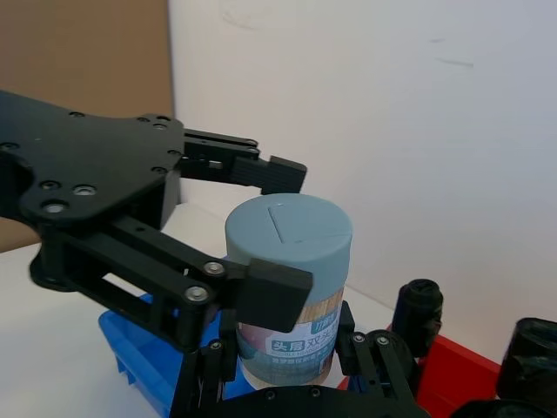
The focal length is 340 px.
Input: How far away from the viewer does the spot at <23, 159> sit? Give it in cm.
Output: 9.5
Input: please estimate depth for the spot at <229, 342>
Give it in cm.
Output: 14.3
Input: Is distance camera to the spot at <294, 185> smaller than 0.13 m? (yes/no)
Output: no
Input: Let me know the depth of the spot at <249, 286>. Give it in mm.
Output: 92
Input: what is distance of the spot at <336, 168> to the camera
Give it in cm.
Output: 52.8
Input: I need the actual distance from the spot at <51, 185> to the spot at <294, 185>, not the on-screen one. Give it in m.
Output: 0.100
